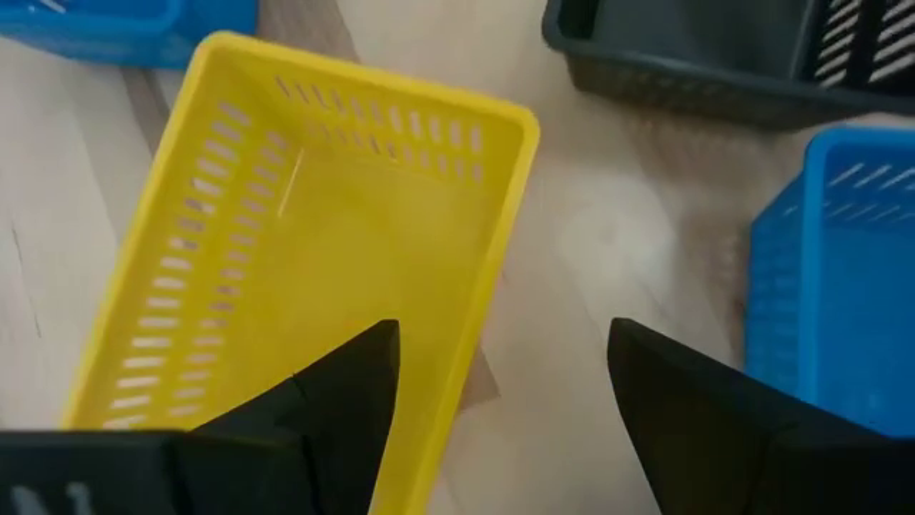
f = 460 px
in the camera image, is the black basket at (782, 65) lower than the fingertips no
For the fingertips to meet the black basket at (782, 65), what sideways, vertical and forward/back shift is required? right 5 in, up 3 in, forward 4 in
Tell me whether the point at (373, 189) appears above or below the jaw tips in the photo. above
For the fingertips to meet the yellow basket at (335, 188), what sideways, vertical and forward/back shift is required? left 3 in, up 1 in, forward 4 in
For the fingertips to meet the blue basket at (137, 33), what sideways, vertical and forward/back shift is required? left 5 in, up 3 in, forward 3 in
